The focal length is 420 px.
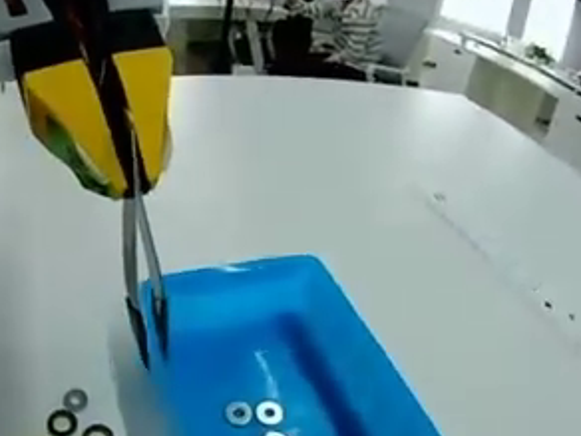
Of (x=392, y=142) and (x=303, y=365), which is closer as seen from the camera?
(x=303, y=365)

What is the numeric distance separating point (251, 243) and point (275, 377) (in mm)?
142

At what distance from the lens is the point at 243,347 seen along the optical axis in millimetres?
271

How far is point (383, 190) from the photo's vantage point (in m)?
0.51

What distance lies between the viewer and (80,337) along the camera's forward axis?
25.1 cm

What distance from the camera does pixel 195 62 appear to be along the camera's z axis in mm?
2659

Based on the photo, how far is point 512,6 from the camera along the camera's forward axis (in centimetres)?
450.8

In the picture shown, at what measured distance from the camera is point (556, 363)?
1.027ft

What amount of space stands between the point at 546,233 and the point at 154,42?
1.867ft

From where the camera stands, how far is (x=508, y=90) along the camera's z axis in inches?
115.88

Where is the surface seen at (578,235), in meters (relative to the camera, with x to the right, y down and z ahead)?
(0.452, 0.014, 0.547)

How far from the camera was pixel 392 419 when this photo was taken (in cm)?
20.9

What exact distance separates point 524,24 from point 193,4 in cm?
490.0

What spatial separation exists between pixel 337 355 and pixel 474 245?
0.872ft

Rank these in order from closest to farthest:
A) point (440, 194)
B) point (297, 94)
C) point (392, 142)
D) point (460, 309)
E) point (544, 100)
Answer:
point (460, 309)
point (440, 194)
point (392, 142)
point (297, 94)
point (544, 100)

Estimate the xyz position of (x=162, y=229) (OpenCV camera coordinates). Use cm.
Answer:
(-11.5, 1.0, 36.4)

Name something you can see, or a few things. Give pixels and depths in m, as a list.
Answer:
- desk (404, 180): 0.545 m

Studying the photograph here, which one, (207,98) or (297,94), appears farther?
(297,94)
